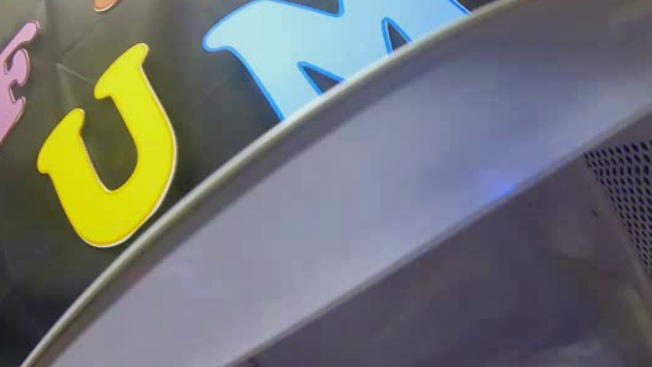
The surface at (x=242, y=119) sits 0.540 m from the camera.
The distance from the camera to the surface at (x=240, y=31) is 0.567 m.
The direct distance between the surface at (x=242, y=119) and the surface at (x=273, y=62) works out to 0.100 m.
The camera sees the surface at (x=392, y=10) at a depth of 0.515 m.
